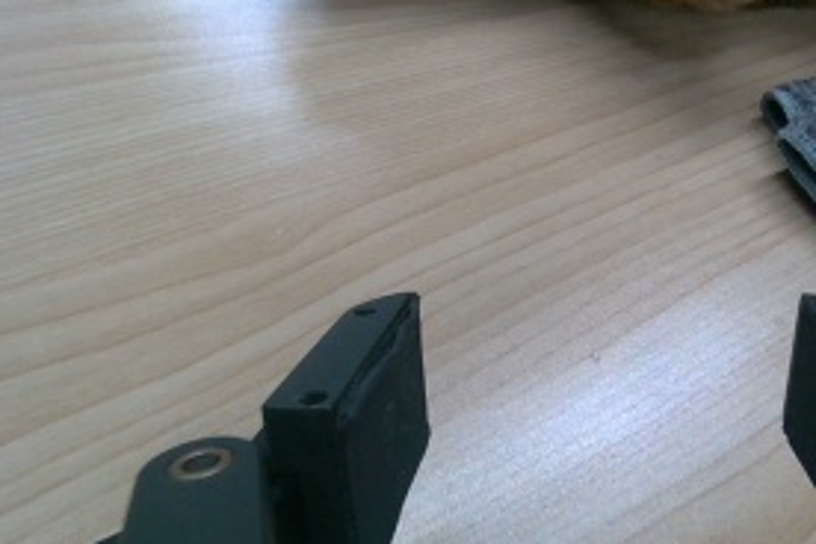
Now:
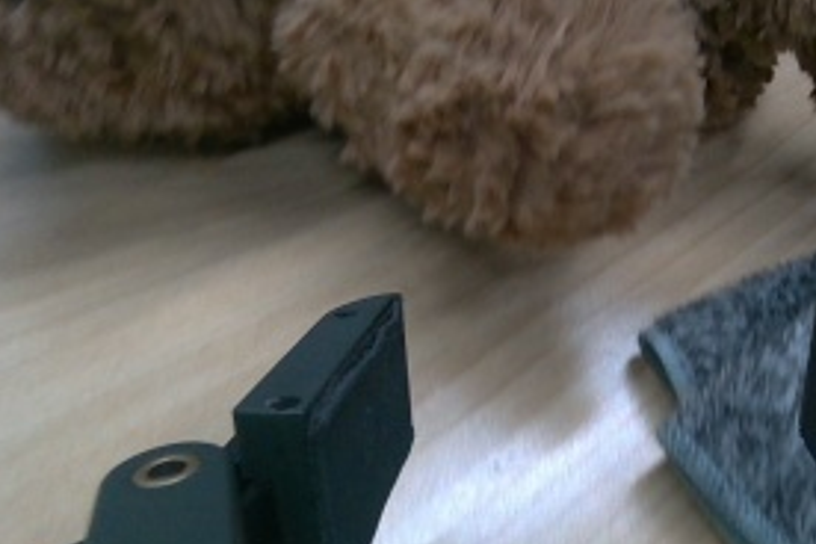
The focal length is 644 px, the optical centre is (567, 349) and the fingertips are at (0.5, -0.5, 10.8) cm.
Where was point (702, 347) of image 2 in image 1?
[809, 100]
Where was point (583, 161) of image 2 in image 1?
out of view
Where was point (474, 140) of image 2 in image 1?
out of view
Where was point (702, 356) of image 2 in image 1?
[809, 104]
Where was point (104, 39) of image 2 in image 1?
out of view
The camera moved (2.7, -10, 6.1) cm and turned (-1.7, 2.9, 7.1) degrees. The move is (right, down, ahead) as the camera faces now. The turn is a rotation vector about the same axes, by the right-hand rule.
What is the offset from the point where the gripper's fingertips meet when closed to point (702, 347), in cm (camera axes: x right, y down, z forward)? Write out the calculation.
Same point in image 1: (809, 100)
Lens distortion: small
Without the rotation = (809, 100) rotated by (1.7, -2.9, -7.1) degrees = (742, 56)
Shift in y = 56 - 347 = -291 px
Pixels from centre = 56 - 349 = -293 px
Depth = (focal length * move down - pixels from centre * move ahead) / shift = (644 * (-10) - (-293) * 6.1) / (-291) = (-6440 - (-1787.3)) / (-291) = -4652.7 / (-291) = 16.0 cm
Right of the camera = (x - centre x) * depth / focal length = (702 - 567) * 16.0 / 644 = 3.4 cm
Down from the camera = (y - centre y) * depth / focal length = (347 - 349) * 16.0 / 644 = 0.0 cm
Offset = (right, down, depth) - fingertips = (3.4, 0.0, 16.0) - (0.5, -0.5, 10.8) = (2.9, 0.5, 5.2) cm
Between the fingers? no
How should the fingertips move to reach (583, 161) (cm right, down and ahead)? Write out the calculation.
Same point in image 1: out of view, so can't triangulate
Estimated depth: about 13.6 cm
Right of the camera = (x - centre x) * depth / focal length = (583 - 567) * 13.6 / 644 = 0.3 cm
Down from the camera = (y - centre y) * depth / focal length = (161 - 349) * 13.6 / 644 = -4.0 cm
Offset = (right, down, depth) - fingertips = (0.3, -4.0, 13.6) - (0.5, -0.5, 10.8) = (-0.2, -3.5, 2.8) cm
Between the fingers? no
